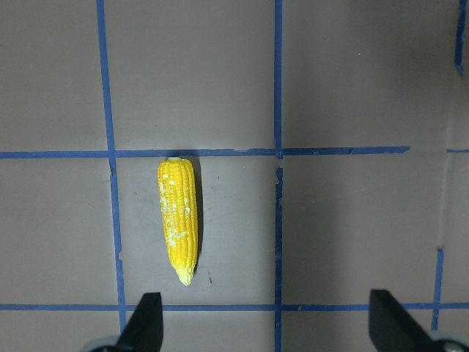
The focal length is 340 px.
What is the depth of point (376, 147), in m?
0.48
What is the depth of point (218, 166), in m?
0.49
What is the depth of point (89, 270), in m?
0.51
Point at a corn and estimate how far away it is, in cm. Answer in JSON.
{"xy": [176, 183], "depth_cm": 43.9}
